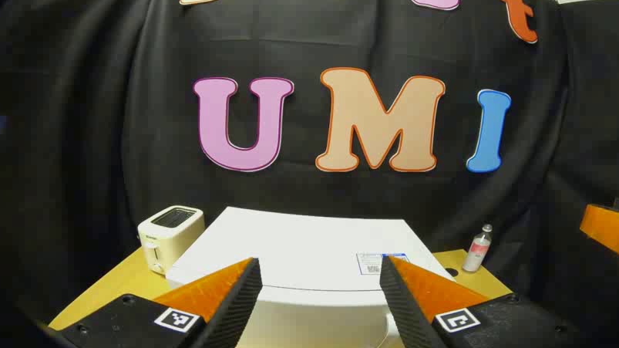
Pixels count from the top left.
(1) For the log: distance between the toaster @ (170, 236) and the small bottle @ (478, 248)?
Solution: 0.806 meters.
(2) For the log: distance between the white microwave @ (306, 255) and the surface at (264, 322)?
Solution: 0.132 meters.
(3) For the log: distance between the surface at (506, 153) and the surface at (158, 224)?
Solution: 1.020 meters.
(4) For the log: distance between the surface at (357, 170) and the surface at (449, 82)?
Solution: 0.394 meters.
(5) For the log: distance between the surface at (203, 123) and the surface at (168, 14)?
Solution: 0.525 meters.
